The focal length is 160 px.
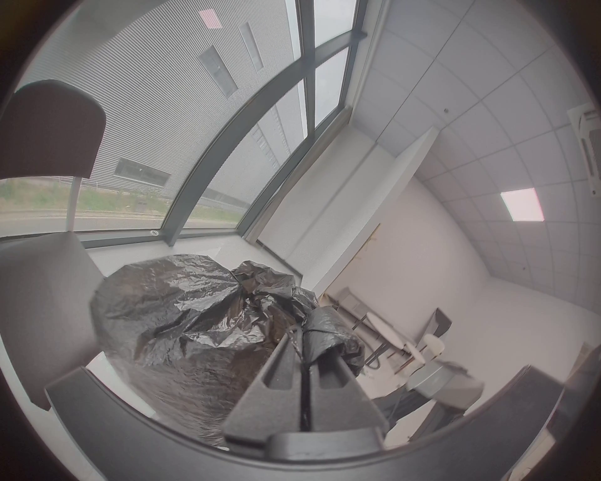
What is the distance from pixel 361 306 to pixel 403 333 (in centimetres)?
122.9

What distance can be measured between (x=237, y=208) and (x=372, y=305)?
109.90 inches

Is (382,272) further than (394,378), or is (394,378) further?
(382,272)

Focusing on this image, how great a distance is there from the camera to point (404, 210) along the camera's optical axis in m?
2.61

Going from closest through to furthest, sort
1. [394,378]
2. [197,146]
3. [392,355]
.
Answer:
1. [197,146]
2. [394,378]
3. [392,355]

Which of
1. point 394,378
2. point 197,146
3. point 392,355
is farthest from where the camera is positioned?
point 392,355

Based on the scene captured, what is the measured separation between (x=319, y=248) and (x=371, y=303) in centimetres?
140.3

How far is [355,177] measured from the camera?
8.805ft

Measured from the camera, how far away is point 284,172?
248.9cm

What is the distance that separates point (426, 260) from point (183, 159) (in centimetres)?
379.1

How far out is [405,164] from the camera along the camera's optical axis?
1.60 m

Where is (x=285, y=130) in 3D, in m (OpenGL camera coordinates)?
(-0.179, 1.374, -1.755)

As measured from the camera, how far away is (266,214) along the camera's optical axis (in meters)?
2.61

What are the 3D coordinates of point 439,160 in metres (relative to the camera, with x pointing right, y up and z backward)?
(2.096, 1.216, -1.806)

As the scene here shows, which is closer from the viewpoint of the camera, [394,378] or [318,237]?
[394,378]

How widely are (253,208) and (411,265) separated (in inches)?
117.87

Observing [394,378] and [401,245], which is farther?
[401,245]

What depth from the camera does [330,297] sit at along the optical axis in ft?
9.13

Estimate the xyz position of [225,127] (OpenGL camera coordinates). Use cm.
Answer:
(-58.2, 89.0, -103.0)

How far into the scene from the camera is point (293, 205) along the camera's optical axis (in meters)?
2.82

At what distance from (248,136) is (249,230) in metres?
1.58

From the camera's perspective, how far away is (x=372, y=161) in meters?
2.61

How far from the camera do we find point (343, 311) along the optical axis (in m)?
2.70
